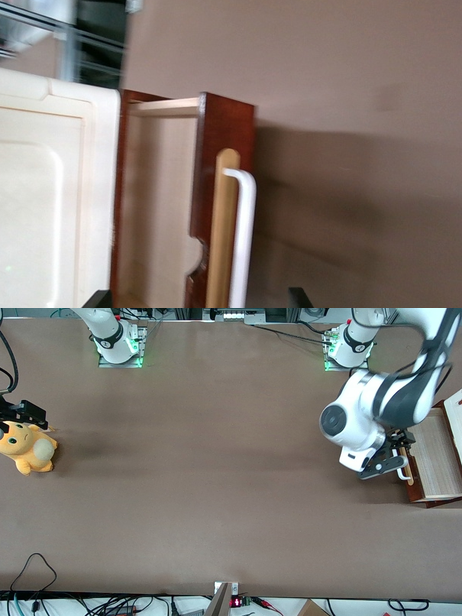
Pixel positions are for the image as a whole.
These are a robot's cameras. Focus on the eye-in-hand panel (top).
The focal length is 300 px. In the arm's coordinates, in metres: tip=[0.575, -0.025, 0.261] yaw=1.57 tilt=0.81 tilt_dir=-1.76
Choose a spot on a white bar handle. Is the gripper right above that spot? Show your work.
White bar handle: at (242, 248)
Where the gripper would land: (374, 219)
Error right in the picture ≈ -0.086 m
Error up in the picture ≈ -0.023 m
Picture right, in the arm's axes = (cos(yaw), sin(yaw)) = (cos(1.57), sin(1.57)) = (0.001, 1.000)
Picture up, in the arm's axes = (-sin(yaw), cos(yaw)) = (-1.000, 0.001)
Move = error right * picture right + error up * picture up = -0.086 * (0.001, 1.000) + (-0.023) * (-1.000, 0.001) = (0.023, -0.086) m
Goal = tip + move = (0.575, -0.025) + (0.023, -0.086) = (0.598, -0.111) m
Distance to move = sqrt(0.023^2 + (-0.086)^2) = 0.089 m
Lined up (within 0.02 m)? 0.089 >= 0.02, so no
